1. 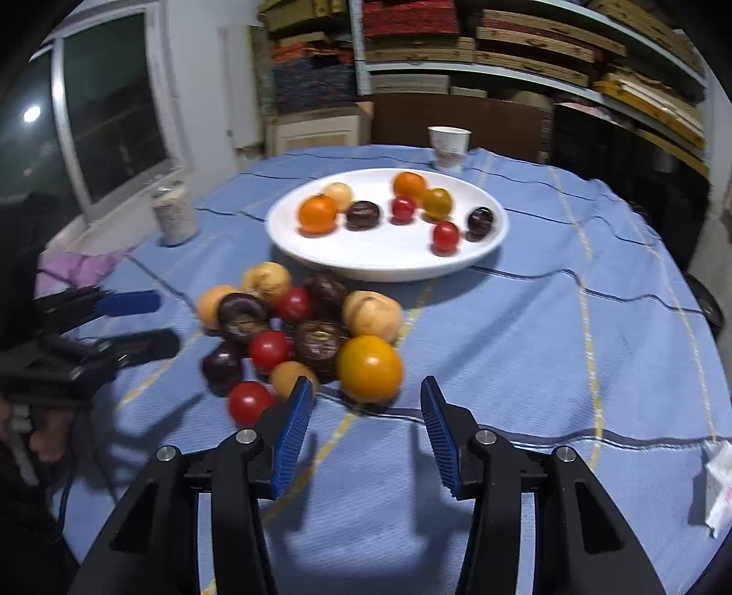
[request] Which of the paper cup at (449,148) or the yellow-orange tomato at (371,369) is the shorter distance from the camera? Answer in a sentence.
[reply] Of the paper cup at (449,148) and the yellow-orange tomato at (371,369), the shallower in depth is the yellow-orange tomato.
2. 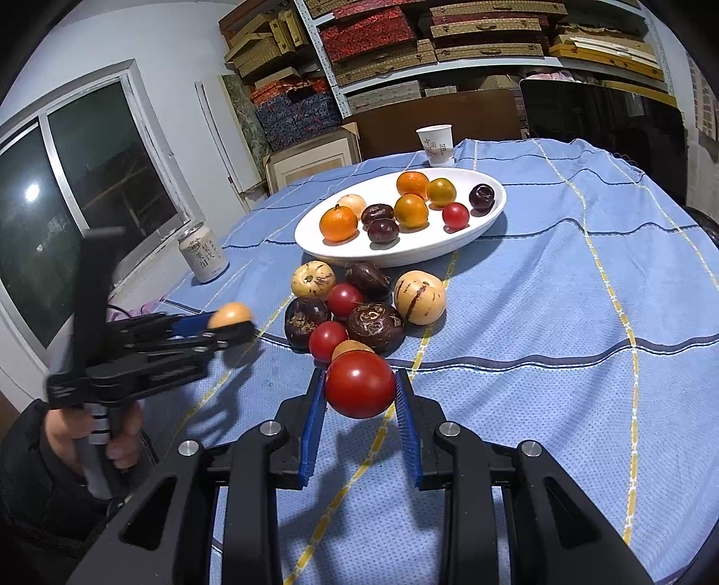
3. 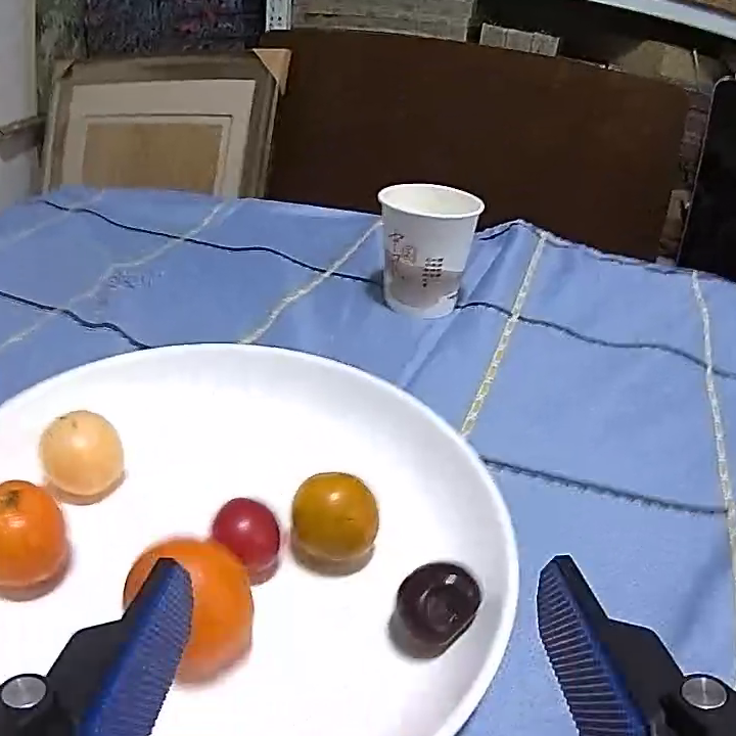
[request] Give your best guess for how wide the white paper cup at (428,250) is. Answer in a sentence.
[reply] The white paper cup at (428,250) measures 6.1 cm across.
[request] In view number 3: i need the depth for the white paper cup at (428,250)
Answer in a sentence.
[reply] The camera is separated from the white paper cup at (428,250) by 41.7 cm.
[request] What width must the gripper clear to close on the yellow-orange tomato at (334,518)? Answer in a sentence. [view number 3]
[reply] The yellow-orange tomato at (334,518) measures 3.5 cm across.
